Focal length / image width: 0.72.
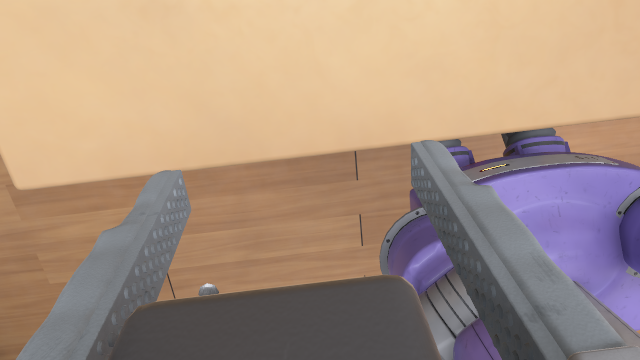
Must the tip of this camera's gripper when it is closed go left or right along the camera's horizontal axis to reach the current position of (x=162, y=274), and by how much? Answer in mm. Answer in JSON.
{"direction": "left", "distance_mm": 37}

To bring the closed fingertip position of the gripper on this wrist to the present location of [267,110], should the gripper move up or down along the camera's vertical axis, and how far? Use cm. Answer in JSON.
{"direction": "up", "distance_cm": 7.7}

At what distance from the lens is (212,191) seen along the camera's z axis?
1.510m

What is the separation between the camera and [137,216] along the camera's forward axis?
0.134 metres

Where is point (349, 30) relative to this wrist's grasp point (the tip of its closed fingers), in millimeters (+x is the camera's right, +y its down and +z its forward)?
(39, -157, 324)

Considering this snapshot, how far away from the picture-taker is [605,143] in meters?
1.521

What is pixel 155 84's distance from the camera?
0.504 meters

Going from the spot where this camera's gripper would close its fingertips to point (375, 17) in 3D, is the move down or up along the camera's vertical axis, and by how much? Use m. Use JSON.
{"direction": "up", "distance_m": 0.169}

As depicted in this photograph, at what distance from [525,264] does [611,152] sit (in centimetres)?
171.0

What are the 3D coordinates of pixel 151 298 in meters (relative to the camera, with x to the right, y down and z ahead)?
(-0.045, 0.031, 0.123)

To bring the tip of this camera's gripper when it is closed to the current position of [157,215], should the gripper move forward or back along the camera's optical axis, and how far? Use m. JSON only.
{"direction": "back", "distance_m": 0.033}

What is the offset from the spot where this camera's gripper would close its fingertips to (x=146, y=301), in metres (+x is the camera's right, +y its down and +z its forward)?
(-0.037, 0.032, -0.049)

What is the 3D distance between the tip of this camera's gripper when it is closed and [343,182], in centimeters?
135.9

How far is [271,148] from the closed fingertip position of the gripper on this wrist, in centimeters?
38.2

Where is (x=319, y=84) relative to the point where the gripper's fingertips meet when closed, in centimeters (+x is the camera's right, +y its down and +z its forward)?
(0.7, -10.4, 34.7)

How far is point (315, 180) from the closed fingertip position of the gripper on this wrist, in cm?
134.6

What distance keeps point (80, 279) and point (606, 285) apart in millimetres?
797

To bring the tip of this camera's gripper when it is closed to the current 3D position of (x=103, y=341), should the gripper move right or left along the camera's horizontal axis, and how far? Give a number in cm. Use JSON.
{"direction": "left", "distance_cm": 3.6}

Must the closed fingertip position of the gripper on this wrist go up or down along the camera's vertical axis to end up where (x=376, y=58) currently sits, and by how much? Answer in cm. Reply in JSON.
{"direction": "up", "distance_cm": 13.1}

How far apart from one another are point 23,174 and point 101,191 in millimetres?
1010
